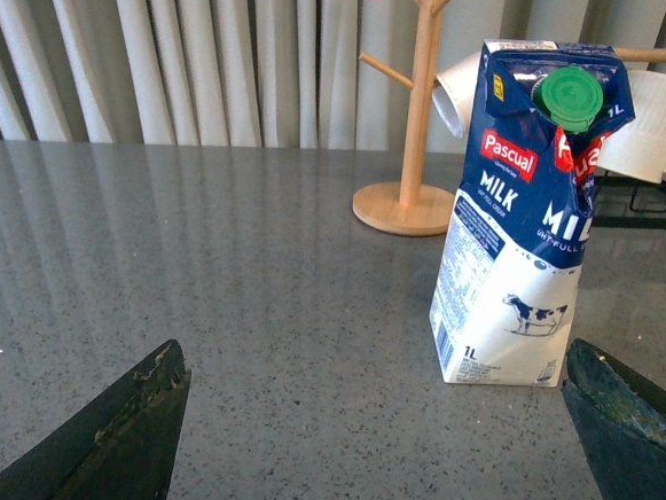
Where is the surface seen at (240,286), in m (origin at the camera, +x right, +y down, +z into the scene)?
(-0.080, 0.031, 0.393)

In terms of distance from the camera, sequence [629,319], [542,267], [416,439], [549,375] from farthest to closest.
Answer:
[629,319] → [549,375] → [416,439] → [542,267]

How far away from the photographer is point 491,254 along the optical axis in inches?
10.27

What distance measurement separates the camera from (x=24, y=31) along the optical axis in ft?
2.118

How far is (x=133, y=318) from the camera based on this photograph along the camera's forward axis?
34.9 centimetres

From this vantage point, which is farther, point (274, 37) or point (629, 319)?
point (274, 37)

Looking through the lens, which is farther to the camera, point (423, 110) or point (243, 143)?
point (243, 143)

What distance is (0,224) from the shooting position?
476 mm

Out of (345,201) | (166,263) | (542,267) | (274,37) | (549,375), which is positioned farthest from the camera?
(274,37)

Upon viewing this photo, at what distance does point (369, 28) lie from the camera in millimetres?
637

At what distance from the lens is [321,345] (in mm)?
330

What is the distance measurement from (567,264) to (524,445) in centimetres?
11.2

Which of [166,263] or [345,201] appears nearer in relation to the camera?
[166,263]

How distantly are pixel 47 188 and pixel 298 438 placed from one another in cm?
49.3

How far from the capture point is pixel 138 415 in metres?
0.076

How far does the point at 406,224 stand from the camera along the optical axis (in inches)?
18.85

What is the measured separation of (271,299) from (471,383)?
16.8 cm

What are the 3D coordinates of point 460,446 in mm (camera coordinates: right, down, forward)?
(72, 112, 259)

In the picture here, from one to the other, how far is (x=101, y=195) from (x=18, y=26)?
311 mm

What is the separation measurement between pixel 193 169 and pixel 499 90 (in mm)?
503

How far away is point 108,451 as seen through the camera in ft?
0.225

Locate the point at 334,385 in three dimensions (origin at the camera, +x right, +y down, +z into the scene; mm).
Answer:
(1, 88, 297)

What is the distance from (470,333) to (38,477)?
0.250m
